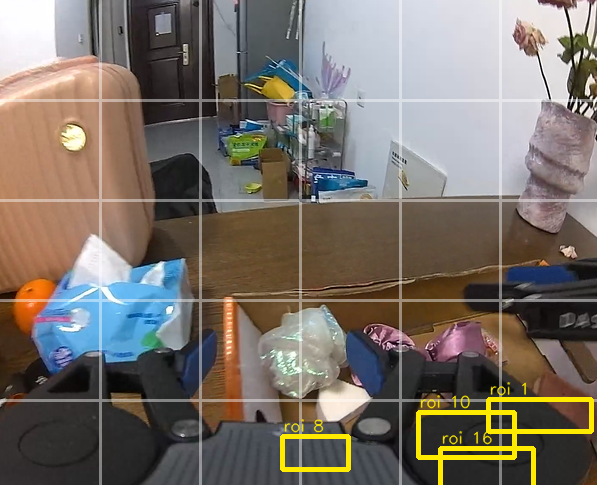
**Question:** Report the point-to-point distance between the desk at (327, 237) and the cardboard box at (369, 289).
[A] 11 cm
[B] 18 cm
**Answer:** B

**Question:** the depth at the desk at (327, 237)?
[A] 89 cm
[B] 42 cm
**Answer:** B

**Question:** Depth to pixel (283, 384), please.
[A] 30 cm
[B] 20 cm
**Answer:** B

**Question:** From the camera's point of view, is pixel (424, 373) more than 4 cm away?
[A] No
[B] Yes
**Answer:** B

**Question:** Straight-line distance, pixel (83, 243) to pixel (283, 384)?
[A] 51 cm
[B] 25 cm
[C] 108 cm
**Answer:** B

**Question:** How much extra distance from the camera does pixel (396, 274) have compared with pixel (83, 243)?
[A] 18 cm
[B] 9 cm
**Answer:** B

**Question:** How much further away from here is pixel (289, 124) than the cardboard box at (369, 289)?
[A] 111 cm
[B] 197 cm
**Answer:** B

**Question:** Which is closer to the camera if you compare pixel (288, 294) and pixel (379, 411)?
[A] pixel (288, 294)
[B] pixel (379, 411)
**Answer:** B

